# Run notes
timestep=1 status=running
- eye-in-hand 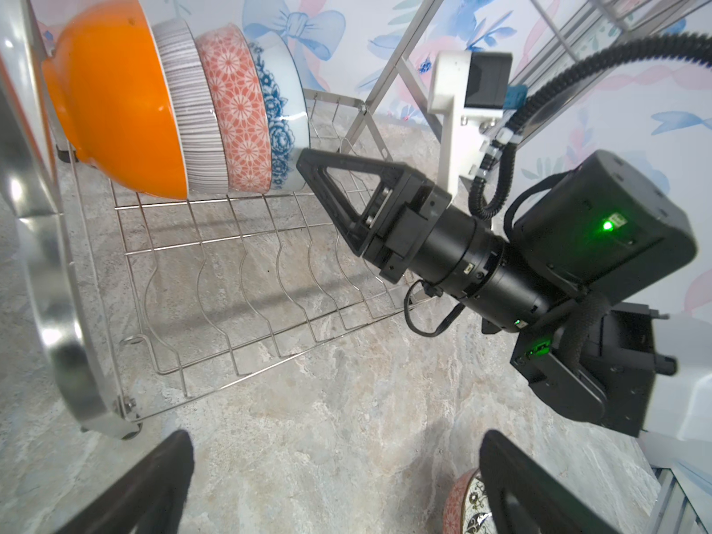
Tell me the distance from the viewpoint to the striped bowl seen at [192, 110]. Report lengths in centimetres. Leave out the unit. 18.2
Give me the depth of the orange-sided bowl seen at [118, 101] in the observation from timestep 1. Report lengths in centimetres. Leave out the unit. 16.3
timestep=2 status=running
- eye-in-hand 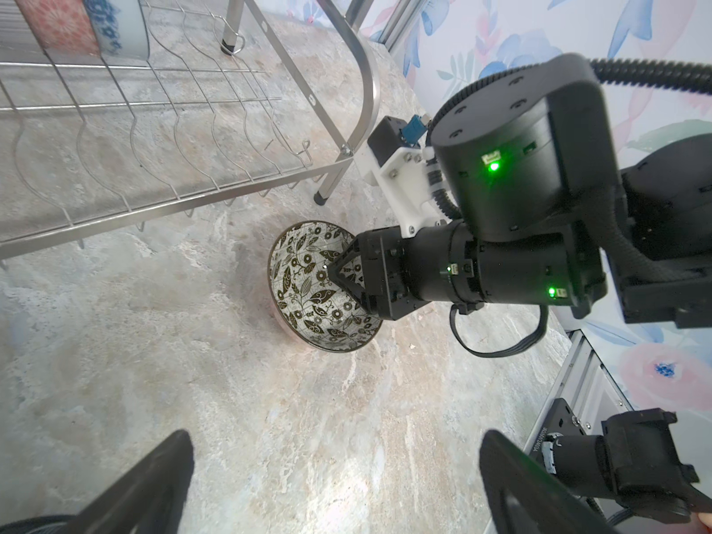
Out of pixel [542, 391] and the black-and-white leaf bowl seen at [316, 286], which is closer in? black-and-white leaf bowl seen at [316, 286]
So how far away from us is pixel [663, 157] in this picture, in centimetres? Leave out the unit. 16.8
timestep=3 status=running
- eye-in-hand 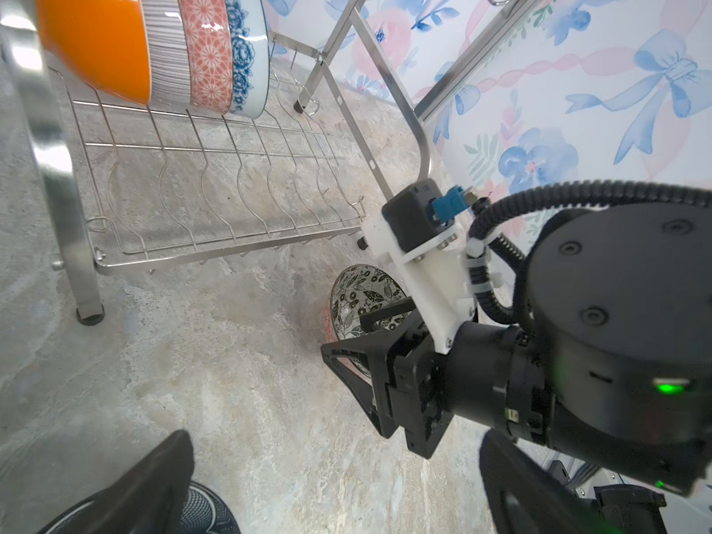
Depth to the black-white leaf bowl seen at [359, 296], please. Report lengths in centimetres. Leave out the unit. 34.8
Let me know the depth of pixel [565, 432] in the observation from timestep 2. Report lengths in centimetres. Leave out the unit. 44.6
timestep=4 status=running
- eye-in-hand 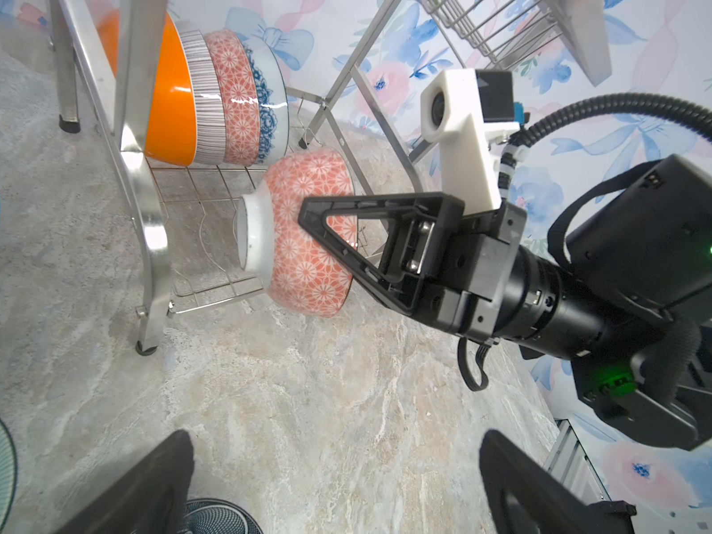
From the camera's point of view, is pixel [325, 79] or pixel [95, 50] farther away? pixel [325, 79]
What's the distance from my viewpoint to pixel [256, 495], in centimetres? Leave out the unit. 25.7
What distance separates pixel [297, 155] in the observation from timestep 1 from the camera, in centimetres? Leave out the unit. 23.7
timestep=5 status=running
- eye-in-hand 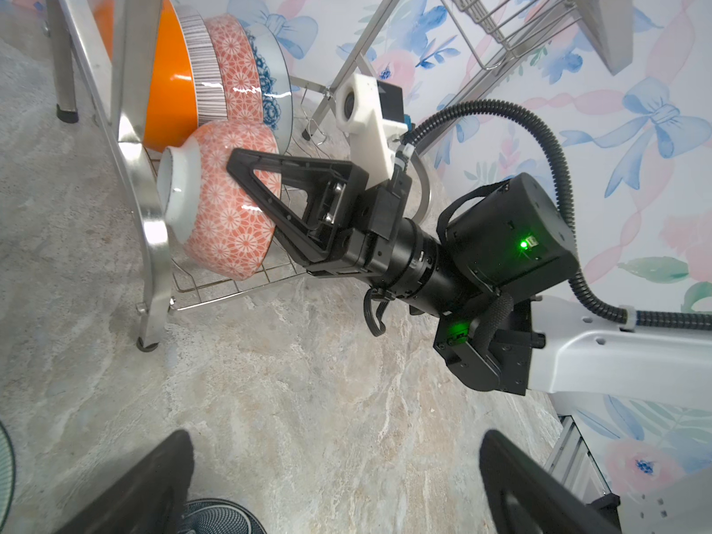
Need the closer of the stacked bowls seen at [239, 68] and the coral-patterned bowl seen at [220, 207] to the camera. coral-patterned bowl
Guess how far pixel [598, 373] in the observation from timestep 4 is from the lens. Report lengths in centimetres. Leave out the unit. 19.5
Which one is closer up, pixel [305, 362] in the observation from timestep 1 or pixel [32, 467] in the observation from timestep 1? pixel [32, 467] in the observation from timestep 1
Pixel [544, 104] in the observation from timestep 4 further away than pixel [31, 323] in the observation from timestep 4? yes
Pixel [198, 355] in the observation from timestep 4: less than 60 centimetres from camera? yes
